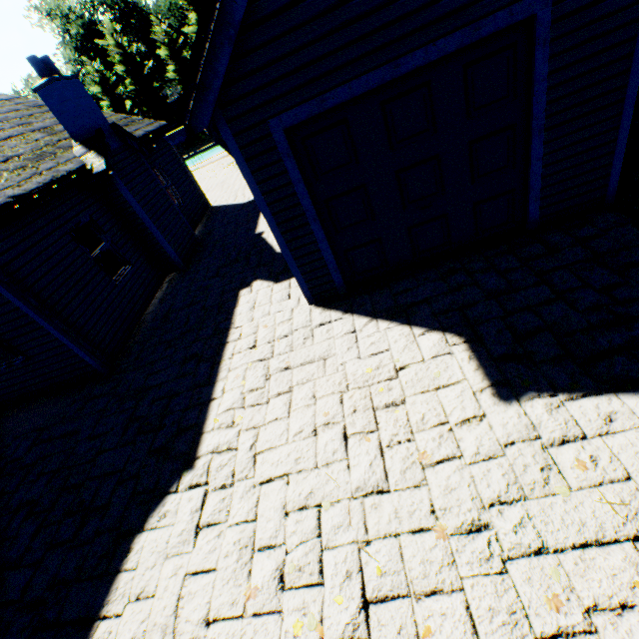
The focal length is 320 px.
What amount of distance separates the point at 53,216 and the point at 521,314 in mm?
9167

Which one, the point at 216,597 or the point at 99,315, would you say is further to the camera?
the point at 99,315

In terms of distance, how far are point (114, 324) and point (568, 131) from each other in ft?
30.7

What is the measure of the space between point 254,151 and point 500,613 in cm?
542

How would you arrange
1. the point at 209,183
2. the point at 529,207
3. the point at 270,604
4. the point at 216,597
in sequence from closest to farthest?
the point at 270,604
the point at 216,597
the point at 529,207
the point at 209,183

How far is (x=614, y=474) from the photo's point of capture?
269cm

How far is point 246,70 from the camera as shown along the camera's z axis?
12.6 feet

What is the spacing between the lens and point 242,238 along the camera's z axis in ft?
33.6

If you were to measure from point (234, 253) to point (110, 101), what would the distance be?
45.6 metres

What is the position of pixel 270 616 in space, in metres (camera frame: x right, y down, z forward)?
(-0.44, 2.64, 2.84)

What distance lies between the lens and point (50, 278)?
6473 millimetres

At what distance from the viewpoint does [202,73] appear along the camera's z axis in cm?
342

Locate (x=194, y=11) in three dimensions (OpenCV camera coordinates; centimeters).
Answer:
(-1373, -3374, 3500)

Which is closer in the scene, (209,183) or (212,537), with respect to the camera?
(212,537)

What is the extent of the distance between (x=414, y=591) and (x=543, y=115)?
224 inches

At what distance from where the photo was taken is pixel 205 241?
449 inches

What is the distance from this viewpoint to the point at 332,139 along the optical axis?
14.5 feet

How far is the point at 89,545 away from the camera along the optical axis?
159 inches

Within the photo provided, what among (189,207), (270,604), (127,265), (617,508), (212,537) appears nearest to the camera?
(617,508)

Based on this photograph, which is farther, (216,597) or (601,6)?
(601,6)

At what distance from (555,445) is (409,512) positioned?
1.50m

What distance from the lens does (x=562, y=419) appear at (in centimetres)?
313

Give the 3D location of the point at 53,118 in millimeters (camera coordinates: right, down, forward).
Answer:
(-7957, -6016, 9555)
